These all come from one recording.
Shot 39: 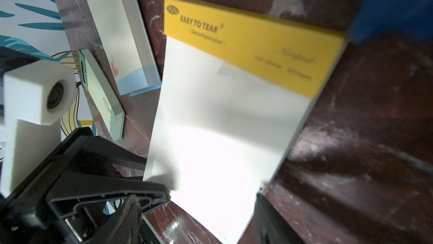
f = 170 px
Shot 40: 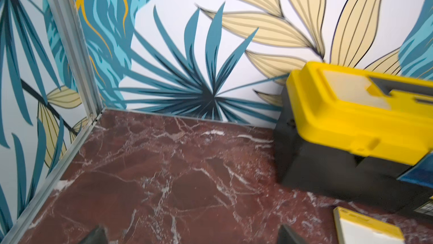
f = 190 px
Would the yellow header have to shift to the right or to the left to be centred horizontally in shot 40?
left
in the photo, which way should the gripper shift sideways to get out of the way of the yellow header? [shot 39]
left
